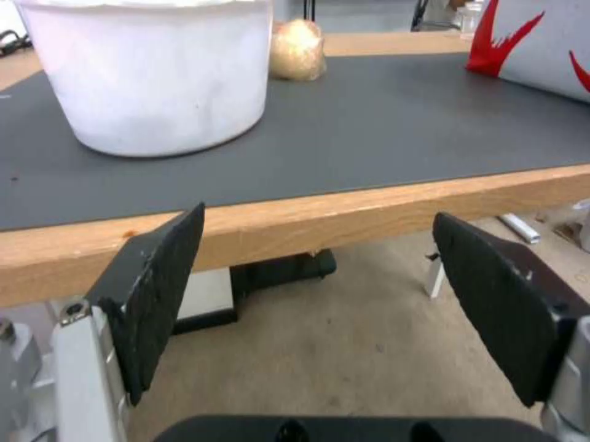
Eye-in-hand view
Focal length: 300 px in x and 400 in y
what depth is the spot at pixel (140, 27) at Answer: 186 mm
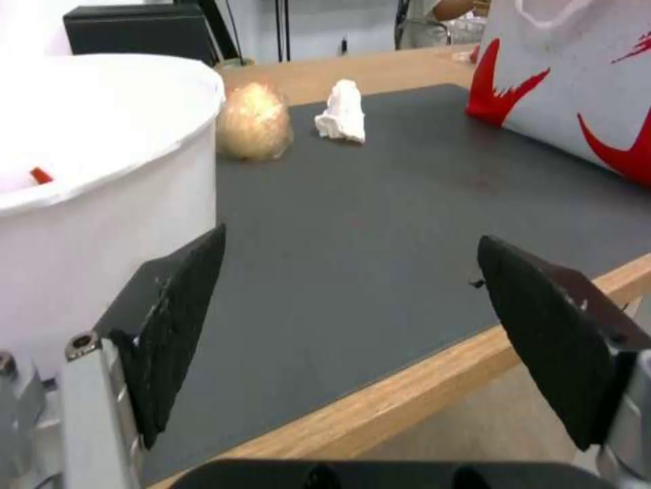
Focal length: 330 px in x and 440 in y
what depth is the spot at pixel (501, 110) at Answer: 434 mm
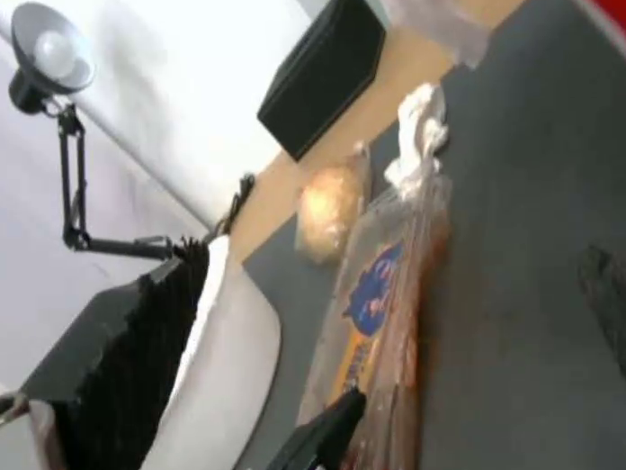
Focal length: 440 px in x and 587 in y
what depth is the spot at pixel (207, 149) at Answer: 1035 mm
